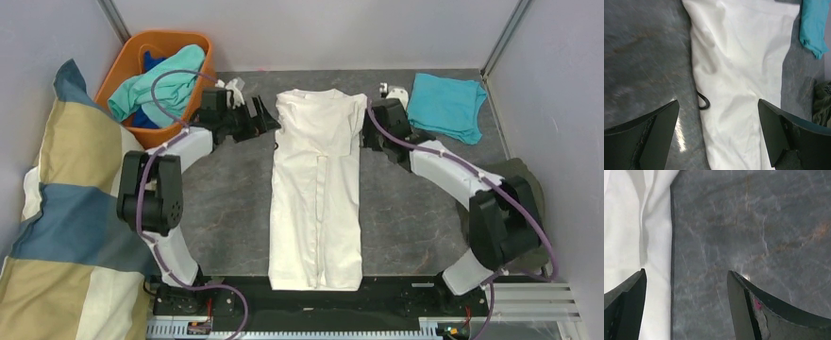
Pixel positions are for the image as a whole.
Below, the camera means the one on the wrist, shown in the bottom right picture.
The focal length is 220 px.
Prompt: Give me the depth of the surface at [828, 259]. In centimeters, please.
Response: 25.8 centimeters, roughly.

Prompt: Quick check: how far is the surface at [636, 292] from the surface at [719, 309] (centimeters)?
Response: It comes to 15.4 centimeters.

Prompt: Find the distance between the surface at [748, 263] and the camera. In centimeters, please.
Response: Its depth is about 25.7 centimeters.

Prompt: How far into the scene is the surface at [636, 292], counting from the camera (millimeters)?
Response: 117 millimeters or so.

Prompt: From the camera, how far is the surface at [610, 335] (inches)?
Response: Its depth is about 3.1 inches.

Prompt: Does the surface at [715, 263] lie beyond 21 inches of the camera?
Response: no

